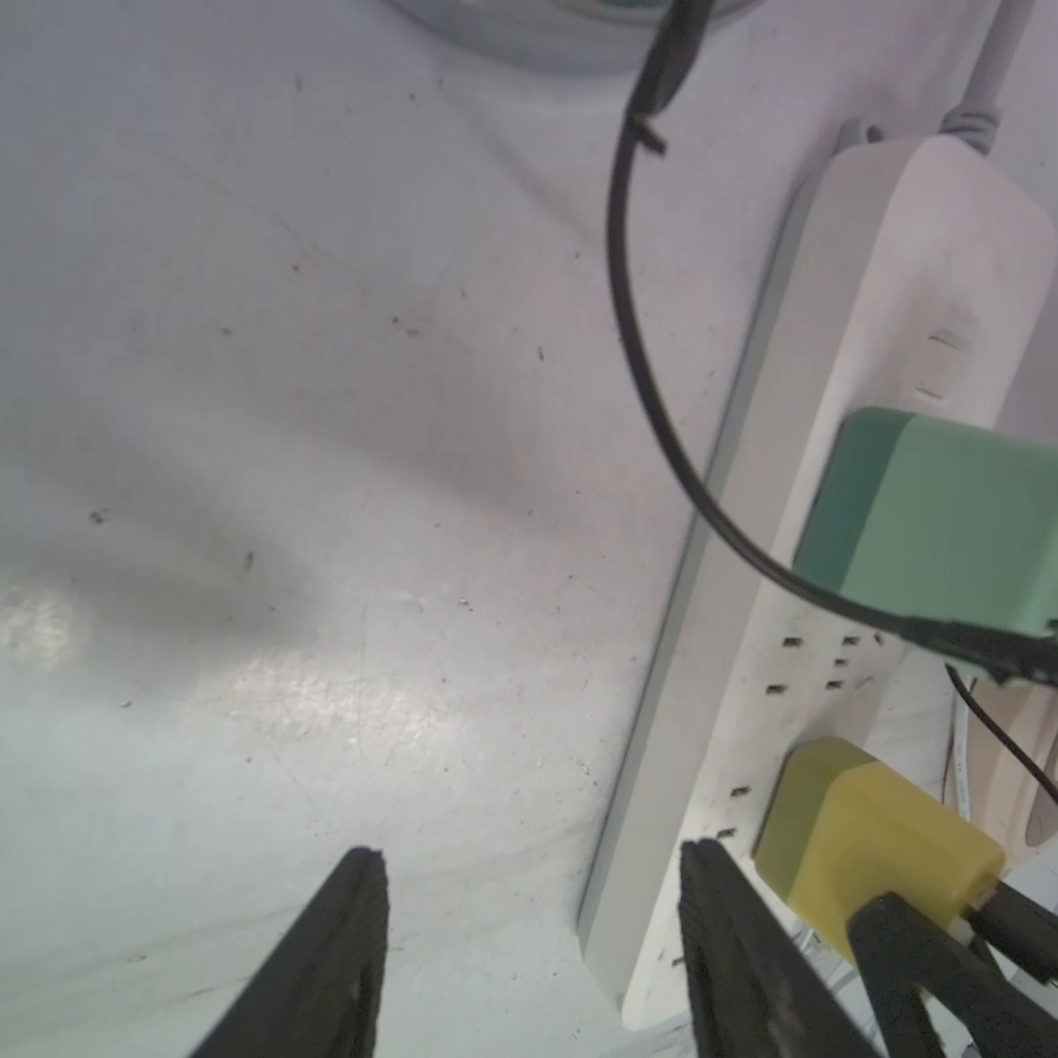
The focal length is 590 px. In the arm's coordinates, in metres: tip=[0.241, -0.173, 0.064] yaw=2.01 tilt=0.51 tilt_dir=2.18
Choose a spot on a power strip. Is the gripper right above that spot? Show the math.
Power strip: pixel (916, 273)
Spot straight below the gripper: (393, 692)
Gap right in the image ≈ 0.117 m
Gap up in the image ≈ 0.081 m
Image right, in the arm's axes = (cos(yaw), sin(yaw)) = (cos(2.01), sin(2.01)) = (-0.425, 0.905)
Image up, in the arm's axes = (-sin(yaw), cos(yaw)) = (-0.905, -0.425)
Move = gap right × image right + gap up × image up = 0.117 × (-0.425, 0.905) + 0.081 × (-0.905, -0.425) = (-0.123, 0.071) m
New position = tip + move = (0.241, -0.173) + (-0.123, 0.071) = (0.118, -0.102) m
Distance to move = √((-0.123)² + 0.071²) = 0.142 m
Lined up (within 0.02 m)? 0.142 ≥ 0.02, so no
